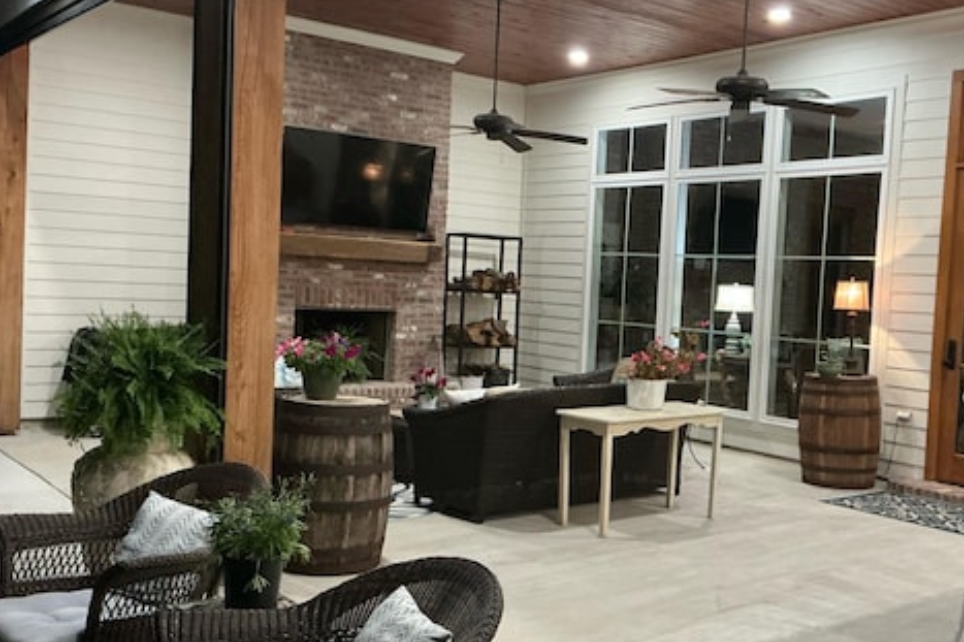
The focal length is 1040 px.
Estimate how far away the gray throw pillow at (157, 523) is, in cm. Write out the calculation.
Opposite edges: (119, 543), (211, 542)
Physical size ≈ 28.4 cm
Apparent size = sqrt((211 - 119)^2 + (543 - 542)^2) = 92 px
Depth = focal length * physical size / apparent size = 1040 * 28.4 / 92 = 321.0 cm
